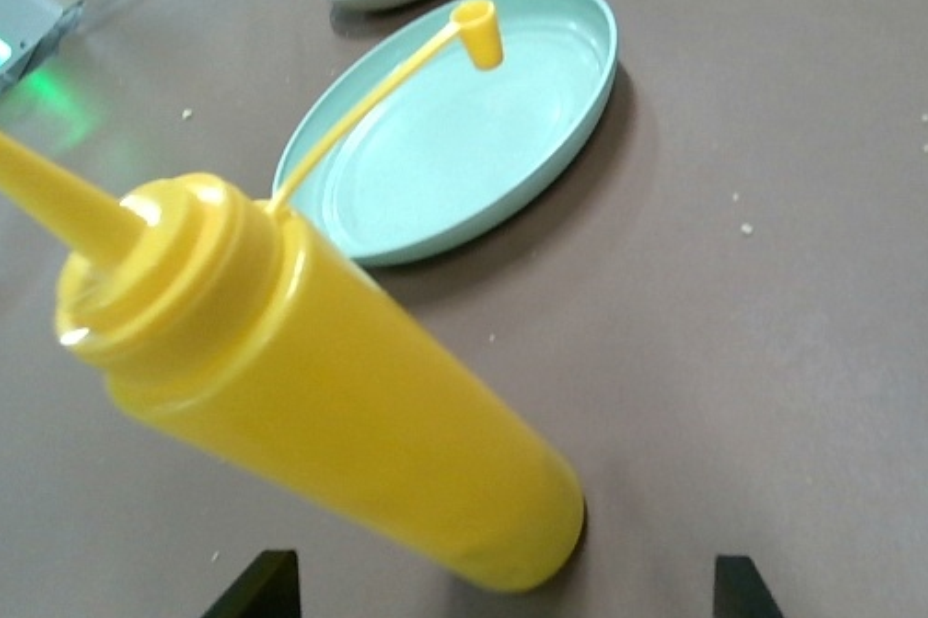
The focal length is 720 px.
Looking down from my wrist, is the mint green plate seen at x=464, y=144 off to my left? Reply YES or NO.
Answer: YES.
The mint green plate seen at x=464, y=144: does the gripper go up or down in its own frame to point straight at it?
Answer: Up.
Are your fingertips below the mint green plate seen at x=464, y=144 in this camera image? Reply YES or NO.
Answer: YES.
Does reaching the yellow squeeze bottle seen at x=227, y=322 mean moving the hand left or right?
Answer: left
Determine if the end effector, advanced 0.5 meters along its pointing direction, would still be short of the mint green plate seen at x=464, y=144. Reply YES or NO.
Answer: NO.
